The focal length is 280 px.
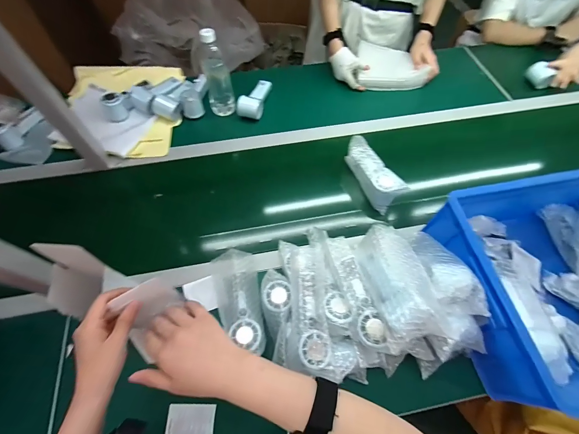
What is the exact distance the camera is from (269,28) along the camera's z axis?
1.703m

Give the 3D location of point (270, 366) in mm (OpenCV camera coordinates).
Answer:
(-20, 159, 302)

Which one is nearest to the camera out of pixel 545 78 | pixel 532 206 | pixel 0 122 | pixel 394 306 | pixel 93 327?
pixel 93 327

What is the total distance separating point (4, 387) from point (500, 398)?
2.909 ft

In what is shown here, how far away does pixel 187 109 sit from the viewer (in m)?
0.814

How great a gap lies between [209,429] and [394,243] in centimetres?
44.4

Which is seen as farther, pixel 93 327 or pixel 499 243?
pixel 499 243

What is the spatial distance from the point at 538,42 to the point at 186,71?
1.669 meters

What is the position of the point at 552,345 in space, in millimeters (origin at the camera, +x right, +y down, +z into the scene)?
(421, 206, 455)

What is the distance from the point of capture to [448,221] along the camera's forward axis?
53.9 cm

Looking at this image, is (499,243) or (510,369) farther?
(499,243)

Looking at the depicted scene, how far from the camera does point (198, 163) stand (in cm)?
88.5

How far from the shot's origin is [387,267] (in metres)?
0.444

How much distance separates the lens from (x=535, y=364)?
0.391 meters

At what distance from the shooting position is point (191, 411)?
492mm

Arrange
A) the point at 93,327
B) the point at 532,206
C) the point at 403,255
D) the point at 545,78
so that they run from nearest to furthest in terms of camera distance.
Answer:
the point at 93,327, the point at 403,255, the point at 532,206, the point at 545,78

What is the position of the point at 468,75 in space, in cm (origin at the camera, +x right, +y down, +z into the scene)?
(61.5, -48.6, 97.6)

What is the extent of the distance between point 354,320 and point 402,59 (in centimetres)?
82.8

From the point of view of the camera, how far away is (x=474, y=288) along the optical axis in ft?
1.438

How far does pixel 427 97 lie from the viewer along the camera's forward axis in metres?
1.028

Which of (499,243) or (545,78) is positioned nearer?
(499,243)

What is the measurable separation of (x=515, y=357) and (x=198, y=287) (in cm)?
55.6

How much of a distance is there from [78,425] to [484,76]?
128.9 centimetres
